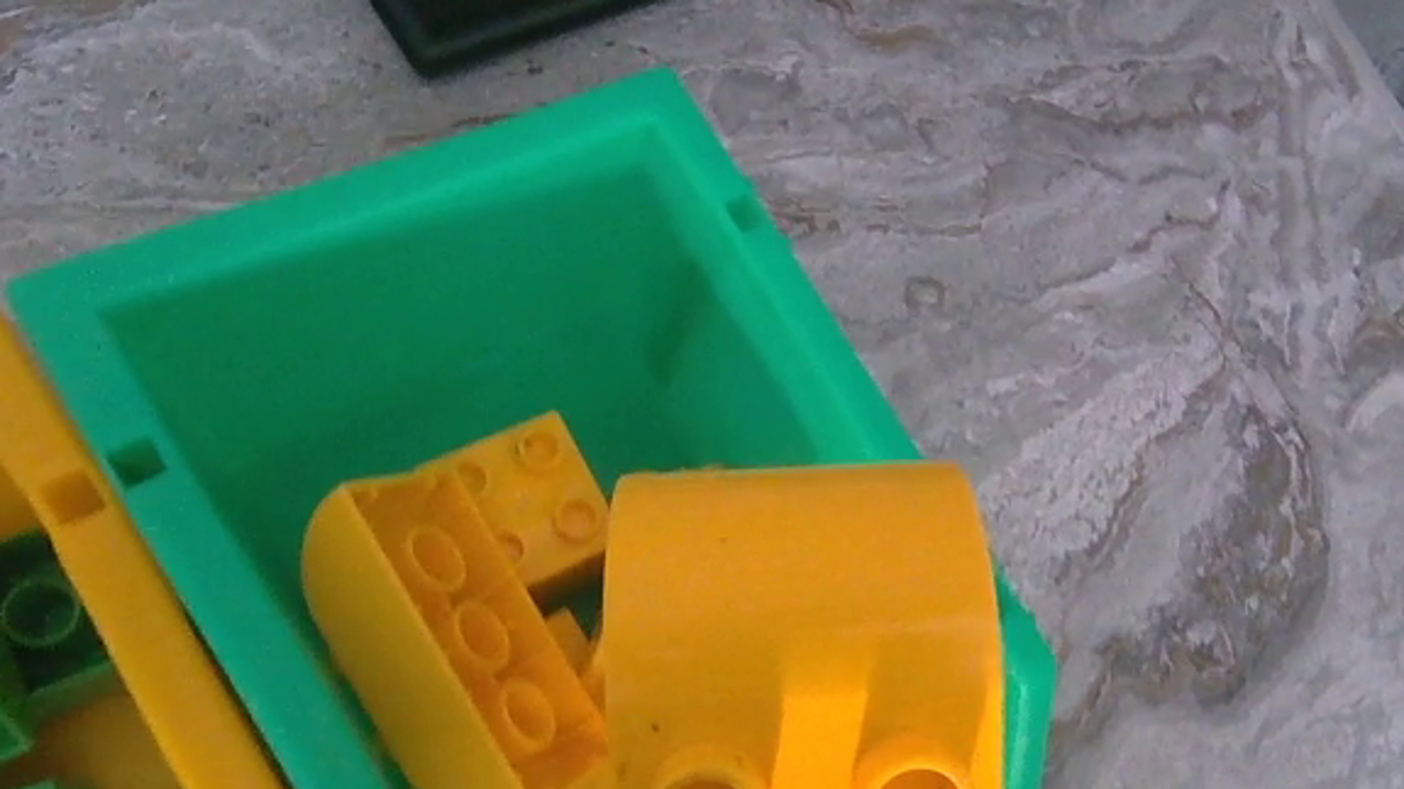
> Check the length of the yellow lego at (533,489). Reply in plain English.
I make the yellow lego at (533,489) about 0.035 meters.
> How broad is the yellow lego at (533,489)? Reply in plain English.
0.023 meters or so.
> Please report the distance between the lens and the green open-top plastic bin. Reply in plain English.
0.204 meters.
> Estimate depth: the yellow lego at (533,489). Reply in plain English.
0.196 meters from the camera.
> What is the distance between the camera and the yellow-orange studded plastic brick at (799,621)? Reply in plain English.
Looks like 0.076 meters.
